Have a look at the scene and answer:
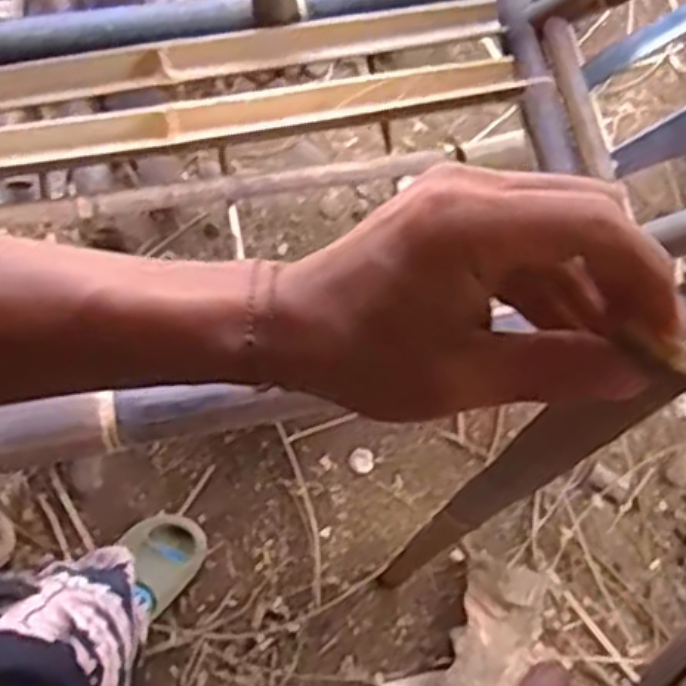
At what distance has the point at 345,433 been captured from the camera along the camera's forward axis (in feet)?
4.67

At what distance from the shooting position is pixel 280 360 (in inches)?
12.03

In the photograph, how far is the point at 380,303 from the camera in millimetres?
284

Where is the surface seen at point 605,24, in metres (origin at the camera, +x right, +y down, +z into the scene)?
(0.458, -0.556, 1.609)

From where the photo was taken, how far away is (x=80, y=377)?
35.0 cm

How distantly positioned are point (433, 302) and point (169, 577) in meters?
1.14

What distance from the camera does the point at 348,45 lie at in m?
1.27

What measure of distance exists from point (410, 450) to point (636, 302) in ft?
3.78

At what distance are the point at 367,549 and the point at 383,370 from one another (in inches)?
43.81

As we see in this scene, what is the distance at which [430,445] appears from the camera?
1.41 meters

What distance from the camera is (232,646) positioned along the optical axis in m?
1.33

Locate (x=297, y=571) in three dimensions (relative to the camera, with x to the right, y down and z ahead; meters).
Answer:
(-0.061, 0.322, 1.366)

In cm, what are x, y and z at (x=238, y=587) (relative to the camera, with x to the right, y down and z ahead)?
(-14.4, 34.2, 136.2)

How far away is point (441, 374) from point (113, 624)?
579 mm

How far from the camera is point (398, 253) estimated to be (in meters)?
0.28

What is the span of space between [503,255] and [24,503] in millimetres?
1237

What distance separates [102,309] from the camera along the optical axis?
1.034 feet
